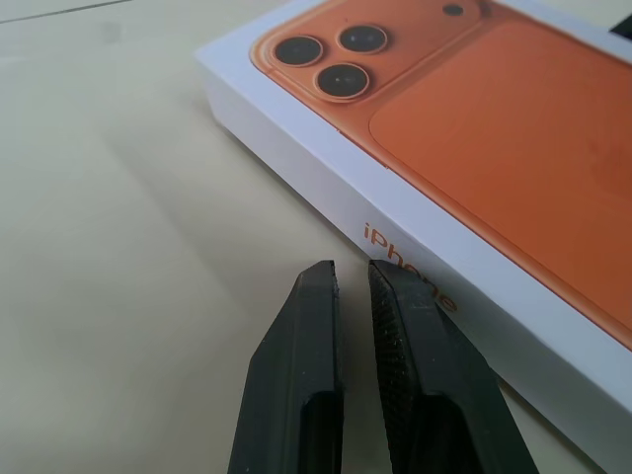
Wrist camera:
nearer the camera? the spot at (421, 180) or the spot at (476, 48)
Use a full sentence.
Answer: In the comparison between the spot at (421, 180) and the spot at (476, 48), the closer to the camera is the spot at (421, 180).
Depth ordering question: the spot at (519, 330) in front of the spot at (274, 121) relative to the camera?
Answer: yep
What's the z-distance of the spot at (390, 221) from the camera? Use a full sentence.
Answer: In this image, the depth of the spot at (390, 221) is roughly 8.4 cm.
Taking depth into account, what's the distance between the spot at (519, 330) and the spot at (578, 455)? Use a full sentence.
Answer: The actual distance between the spot at (519, 330) and the spot at (578, 455) is close to 3.6 cm.
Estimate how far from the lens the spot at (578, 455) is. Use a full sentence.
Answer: Along the camera's viewing axis, the spot at (578, 455) is 8.3 cm out.
